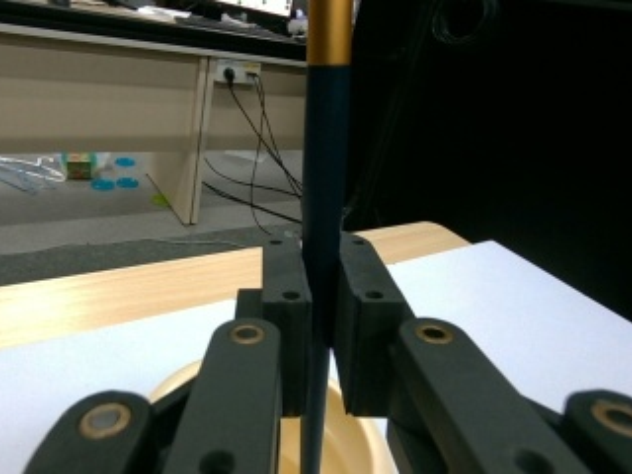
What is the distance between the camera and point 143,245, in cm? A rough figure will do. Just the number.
150
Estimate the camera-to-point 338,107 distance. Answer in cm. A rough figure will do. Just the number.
9
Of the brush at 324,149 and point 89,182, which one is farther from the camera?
point 89,182
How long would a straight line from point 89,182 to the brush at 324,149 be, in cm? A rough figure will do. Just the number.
200
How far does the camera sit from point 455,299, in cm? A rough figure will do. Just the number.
45
